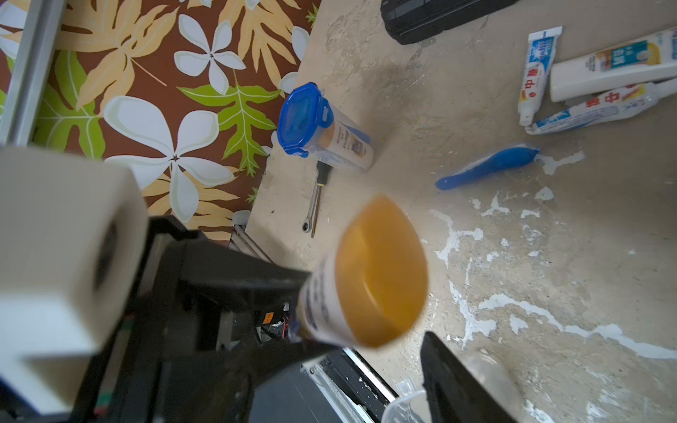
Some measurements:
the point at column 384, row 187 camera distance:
0.379m
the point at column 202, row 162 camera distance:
0.587m
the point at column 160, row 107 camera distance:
0.502m
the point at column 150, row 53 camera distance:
0.466m
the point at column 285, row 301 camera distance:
0.137m
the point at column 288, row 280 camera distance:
0.121m
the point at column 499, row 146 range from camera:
0.282m
